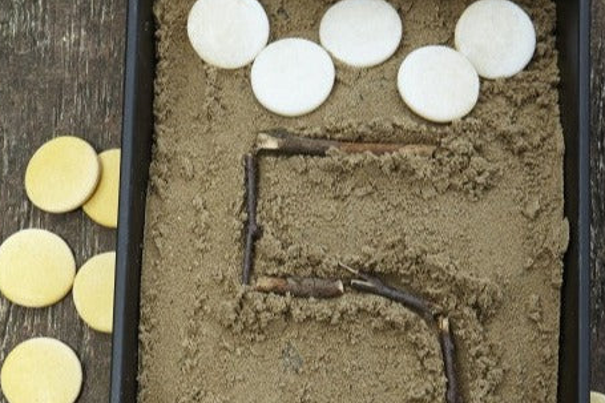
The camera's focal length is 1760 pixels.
- How long is the wooden twig piece at 327,145 please?
- 0.091 meters
- Would you mind estimating how wide the white round stone at 293,76 is?
- 0.043 meters
- Checking: how far is the white round stone at 293,76 from my camera right now?
- 0.892 meters
- Find the distance between the number 5 made of twigs at 337,291 and the camera.
- 0.874 meters
